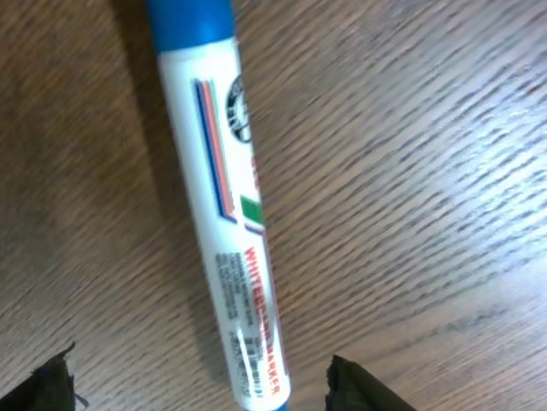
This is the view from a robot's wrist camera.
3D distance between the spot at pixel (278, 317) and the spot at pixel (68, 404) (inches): 2.2
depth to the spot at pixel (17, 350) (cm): 11.7
